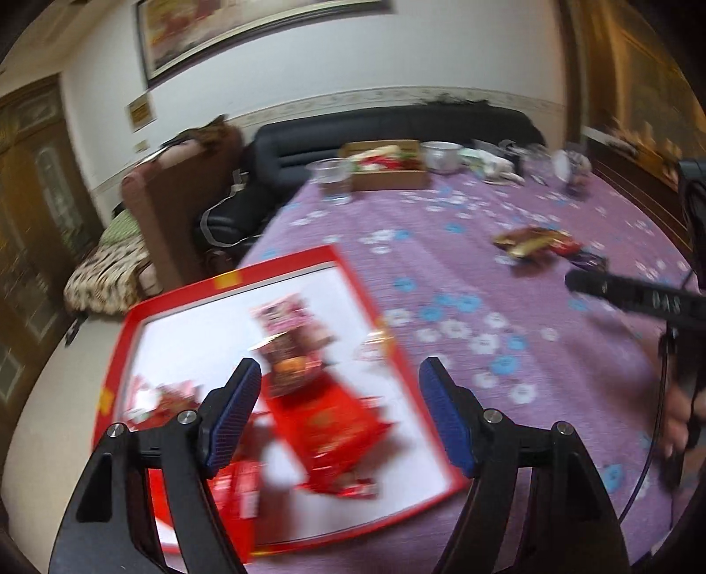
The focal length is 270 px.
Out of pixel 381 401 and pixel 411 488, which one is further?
pixel 381 401

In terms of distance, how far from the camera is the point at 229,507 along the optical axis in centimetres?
9.7

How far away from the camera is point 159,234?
1012 millimetres

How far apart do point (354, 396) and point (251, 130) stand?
1.95 metres

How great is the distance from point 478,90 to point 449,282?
174.8cm

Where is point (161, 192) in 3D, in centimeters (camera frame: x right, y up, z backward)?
(-78.7, 43.0, -96.0)

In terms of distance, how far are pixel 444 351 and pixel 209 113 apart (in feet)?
6.93

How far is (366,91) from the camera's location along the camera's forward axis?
135.3 cm

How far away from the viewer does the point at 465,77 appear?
118.0 cm

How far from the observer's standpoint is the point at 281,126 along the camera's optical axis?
142.7 cm

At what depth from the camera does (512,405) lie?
0.16 m

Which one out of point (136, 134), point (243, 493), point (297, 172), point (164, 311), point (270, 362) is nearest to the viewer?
point (243, 493)

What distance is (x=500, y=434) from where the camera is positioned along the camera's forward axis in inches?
2.39

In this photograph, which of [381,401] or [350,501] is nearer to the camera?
[350,501]

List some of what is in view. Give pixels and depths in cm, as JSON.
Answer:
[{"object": "red tray", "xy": [324, 291], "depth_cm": 27.3}]

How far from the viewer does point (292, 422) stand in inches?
5.45

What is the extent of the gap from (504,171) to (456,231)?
29.5 cm

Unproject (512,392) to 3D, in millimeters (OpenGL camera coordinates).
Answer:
(131, -77, -164)
